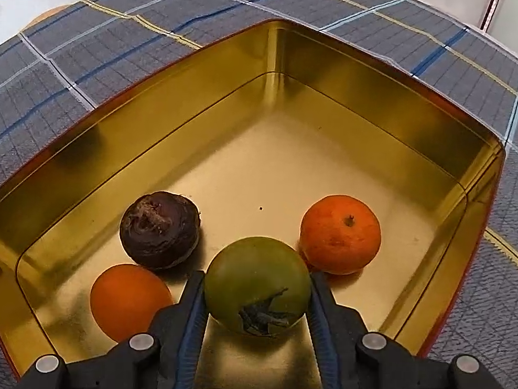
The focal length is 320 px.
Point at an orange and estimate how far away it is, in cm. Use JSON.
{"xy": [338, 231], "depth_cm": 13.3}
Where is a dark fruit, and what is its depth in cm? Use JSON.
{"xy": [160, 226], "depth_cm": 13.6}
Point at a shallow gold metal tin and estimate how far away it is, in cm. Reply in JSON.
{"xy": [277, 117], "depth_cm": 20.9}
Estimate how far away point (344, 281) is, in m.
0.149
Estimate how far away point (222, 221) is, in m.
0.167
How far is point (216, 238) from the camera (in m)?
0.162
